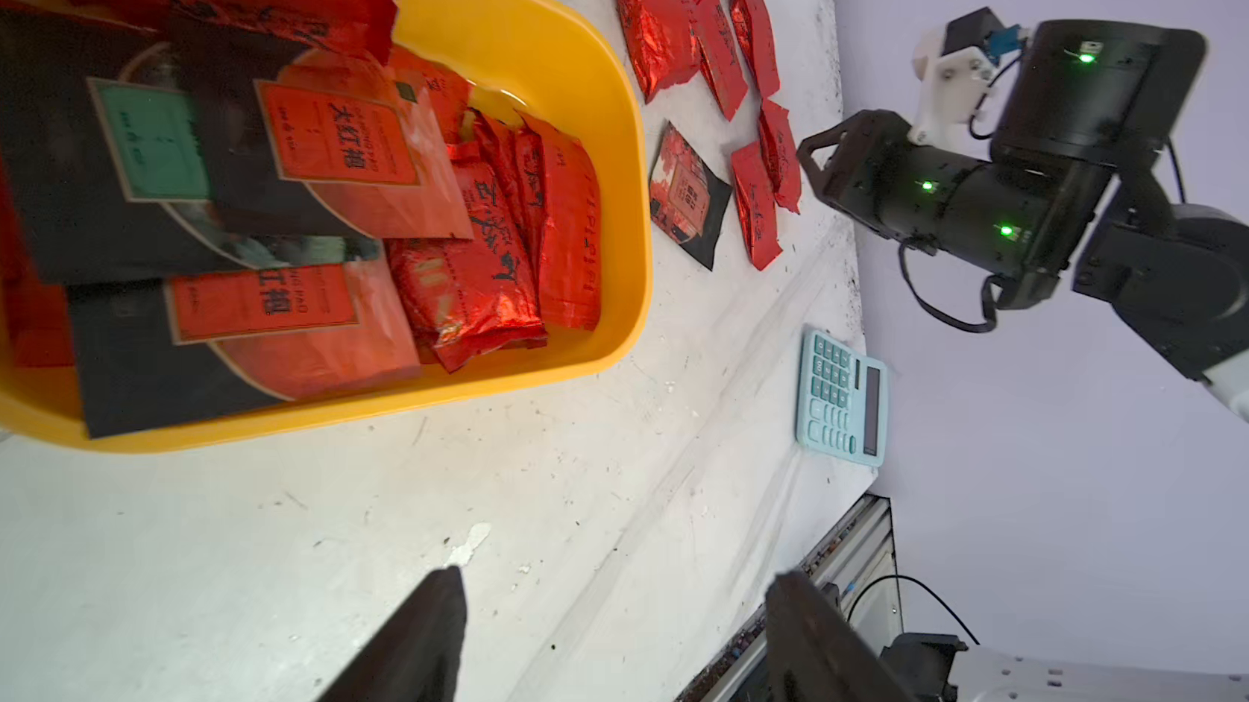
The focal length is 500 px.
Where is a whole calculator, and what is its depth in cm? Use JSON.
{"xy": [840, 378], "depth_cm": 57.0}
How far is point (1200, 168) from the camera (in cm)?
47.3
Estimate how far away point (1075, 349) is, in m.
0.564
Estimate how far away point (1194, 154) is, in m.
0.474
